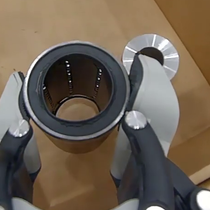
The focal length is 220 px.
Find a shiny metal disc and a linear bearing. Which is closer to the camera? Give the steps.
Shiny metal disc: at (166, 55), depth ~ 14.8 cm
Linear bearing: at (76, 127), depth ~ 10.0 cm
Comparison: 10.0 < 14.8
Answer: linear bearing
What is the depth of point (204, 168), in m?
0.11
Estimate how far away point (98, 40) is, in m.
0.21
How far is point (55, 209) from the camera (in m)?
0.17
